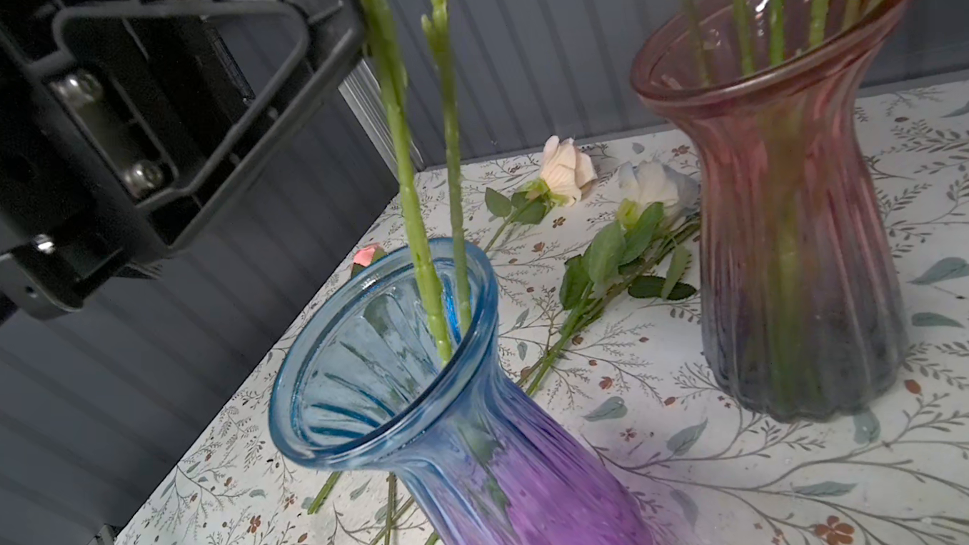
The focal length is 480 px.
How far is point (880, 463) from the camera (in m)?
0.263
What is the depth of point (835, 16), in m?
0.196
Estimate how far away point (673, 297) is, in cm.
40.6
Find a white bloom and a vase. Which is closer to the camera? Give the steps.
White bloom: pixel (567, 166), depth ~ 55.2 cm
Vase: pixel (534, 517), depth ~ 21.3 cm
Comparison: 21.3 < 55.2
Closer to the camera: vase
